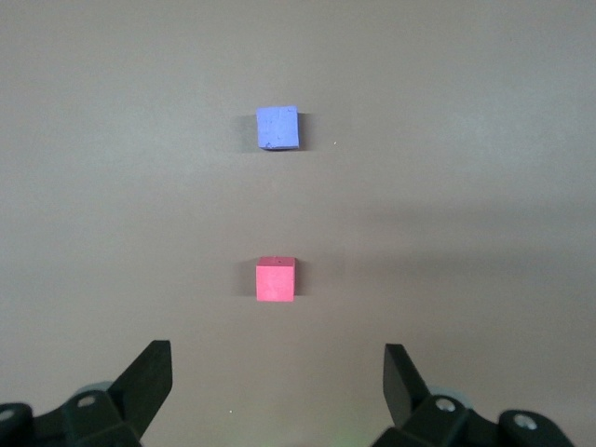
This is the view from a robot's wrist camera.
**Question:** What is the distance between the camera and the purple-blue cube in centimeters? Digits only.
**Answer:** 54.1

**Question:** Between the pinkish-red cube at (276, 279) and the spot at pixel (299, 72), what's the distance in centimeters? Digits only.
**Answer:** 33.8

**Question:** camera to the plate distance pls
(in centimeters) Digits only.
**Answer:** Not visible

